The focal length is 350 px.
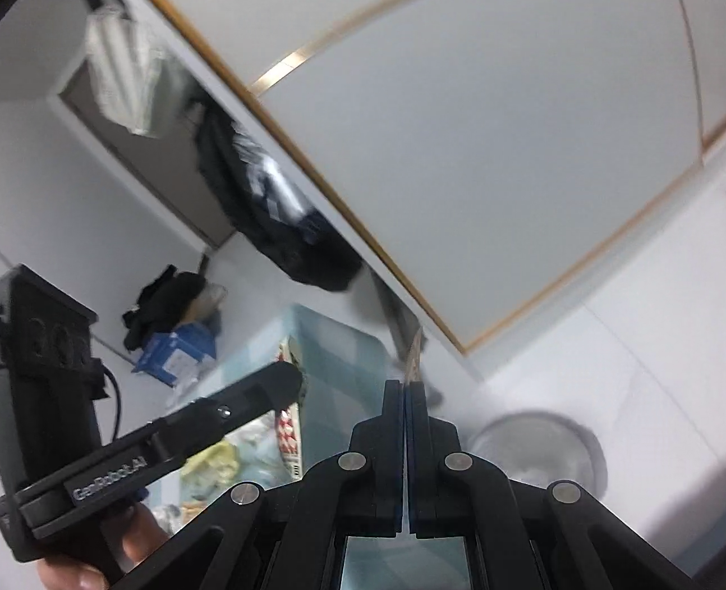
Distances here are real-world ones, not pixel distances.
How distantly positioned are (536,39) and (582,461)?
54.3 cm

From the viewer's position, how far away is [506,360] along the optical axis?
686 mm

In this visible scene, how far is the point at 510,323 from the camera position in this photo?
2.011 ft

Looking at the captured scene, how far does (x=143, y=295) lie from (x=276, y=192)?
130.4 centimetres

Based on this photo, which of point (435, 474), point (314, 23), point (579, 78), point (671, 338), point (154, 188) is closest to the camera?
point (435, 474)

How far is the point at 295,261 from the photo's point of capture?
58.7 cm

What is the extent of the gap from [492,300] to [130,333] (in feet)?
4.845

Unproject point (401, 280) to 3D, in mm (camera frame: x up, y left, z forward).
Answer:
(20, -55, 488)

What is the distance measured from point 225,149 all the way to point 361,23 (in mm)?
306

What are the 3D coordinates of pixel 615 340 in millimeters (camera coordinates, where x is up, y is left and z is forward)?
(-91, -508, 560)

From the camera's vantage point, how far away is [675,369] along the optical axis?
44.2 cm

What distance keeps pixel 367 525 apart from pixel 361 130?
0.364 metres

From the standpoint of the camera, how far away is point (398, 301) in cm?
99.1

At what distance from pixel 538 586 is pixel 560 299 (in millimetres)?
683

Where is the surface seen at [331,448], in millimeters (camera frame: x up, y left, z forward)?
(-160, 36, 338)

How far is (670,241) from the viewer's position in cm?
56.6

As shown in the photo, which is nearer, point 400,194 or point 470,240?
point 400,194

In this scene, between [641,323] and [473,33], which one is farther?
[641,323]

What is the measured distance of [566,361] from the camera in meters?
0.612

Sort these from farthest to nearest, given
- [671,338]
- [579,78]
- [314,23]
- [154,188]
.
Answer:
[154,188] > [671,338] > [579,78] > [314,23]

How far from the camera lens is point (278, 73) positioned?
0.951 ft

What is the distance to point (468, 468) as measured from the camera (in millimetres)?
75

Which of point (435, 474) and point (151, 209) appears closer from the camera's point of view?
point (435, 474)
